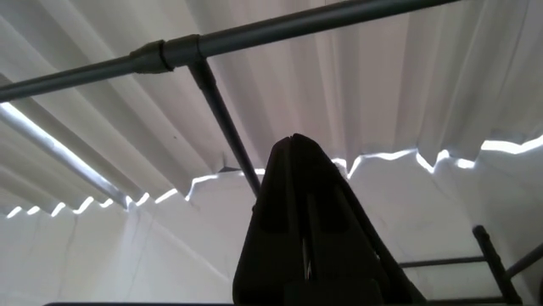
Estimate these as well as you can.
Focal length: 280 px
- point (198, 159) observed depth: 59.2 in.
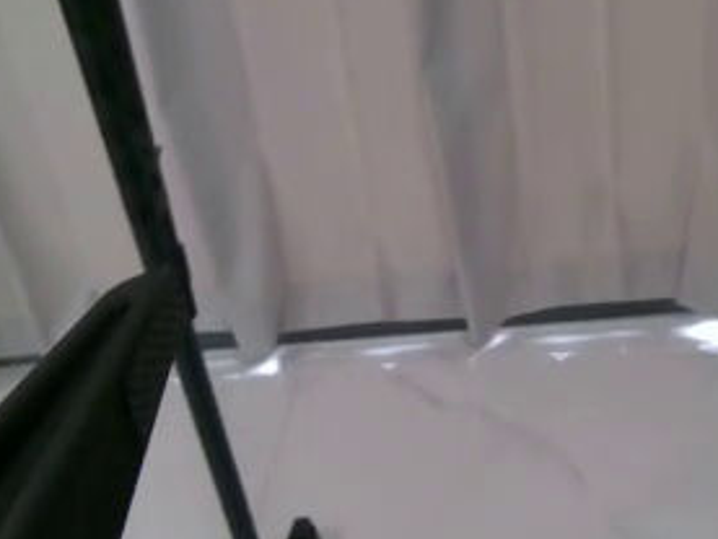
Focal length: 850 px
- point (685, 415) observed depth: 46.0 in.
